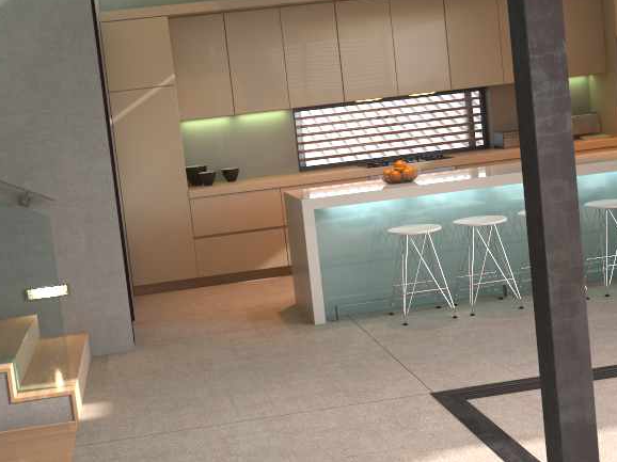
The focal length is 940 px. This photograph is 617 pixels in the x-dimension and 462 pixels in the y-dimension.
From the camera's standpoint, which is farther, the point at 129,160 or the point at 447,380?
the point at 129,160

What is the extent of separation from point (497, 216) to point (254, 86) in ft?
9.70

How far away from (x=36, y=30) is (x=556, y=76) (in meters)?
4.23

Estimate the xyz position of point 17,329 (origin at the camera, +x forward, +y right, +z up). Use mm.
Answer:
(5056, -1580, -534)

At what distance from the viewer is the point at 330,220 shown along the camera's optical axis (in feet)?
22.4

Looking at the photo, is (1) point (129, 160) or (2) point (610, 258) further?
(1) point (129, 160)

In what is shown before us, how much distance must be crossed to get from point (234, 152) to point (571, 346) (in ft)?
21.1

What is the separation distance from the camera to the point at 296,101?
8814mm

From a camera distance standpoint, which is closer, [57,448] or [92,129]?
[57,448]

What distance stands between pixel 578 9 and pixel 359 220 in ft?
12.6

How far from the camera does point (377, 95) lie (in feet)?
29.4

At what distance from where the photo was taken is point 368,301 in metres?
6.82

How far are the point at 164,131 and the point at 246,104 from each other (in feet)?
2.74

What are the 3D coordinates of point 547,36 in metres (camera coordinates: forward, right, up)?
(2.88, 0.72, 0.59)

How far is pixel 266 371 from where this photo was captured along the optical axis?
5678mm

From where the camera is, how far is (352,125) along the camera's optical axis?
949 cm

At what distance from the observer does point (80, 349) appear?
235 inches

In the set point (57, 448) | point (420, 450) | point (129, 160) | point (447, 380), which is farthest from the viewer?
point (129, 160)

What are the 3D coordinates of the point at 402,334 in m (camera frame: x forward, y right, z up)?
(6.24, 0.61, -0.67)

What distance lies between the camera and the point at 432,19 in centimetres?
896

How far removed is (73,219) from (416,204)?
8.10 feet

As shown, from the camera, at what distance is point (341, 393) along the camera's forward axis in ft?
16.8

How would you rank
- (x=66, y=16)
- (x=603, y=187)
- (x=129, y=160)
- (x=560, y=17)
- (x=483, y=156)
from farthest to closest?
(x=483, y=156)
(x=129, y=160)
(x=603, y=187)
(x=66, y=16)
(x=560, y=17)
